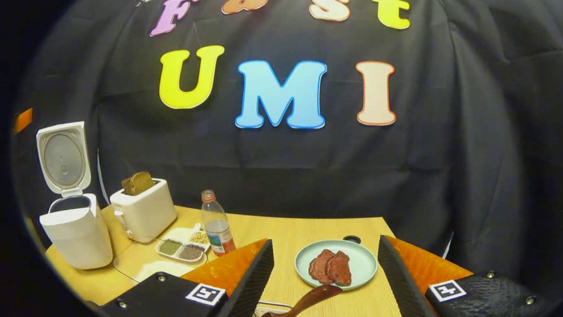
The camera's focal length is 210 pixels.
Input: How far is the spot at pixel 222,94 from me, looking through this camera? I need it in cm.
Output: 78.1 cm
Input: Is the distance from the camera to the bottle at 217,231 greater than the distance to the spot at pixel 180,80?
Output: no
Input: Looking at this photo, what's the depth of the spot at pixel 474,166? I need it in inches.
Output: 20.1 in
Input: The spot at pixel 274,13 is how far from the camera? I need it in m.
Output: 0.689 m
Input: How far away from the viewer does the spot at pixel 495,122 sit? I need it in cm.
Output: 42.0 cm
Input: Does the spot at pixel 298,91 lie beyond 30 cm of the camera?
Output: yes
